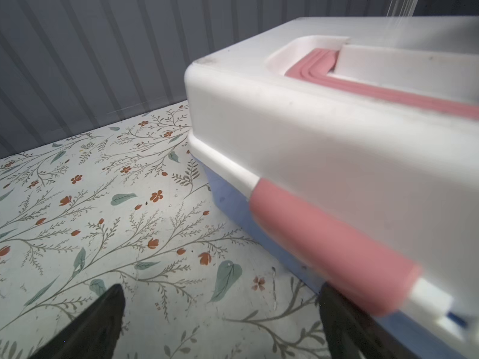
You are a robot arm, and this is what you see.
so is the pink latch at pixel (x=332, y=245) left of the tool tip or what no
